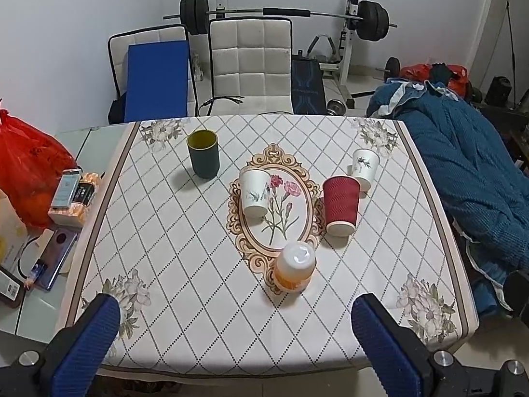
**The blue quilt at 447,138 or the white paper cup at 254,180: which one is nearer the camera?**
The white paper cup is the nearer one.

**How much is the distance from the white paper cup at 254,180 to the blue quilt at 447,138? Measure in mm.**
My estimate is 1442 mm.

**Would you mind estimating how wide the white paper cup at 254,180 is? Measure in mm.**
Looks like 63 mm.

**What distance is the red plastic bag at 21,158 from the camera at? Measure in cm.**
Close to 58.9 cm.

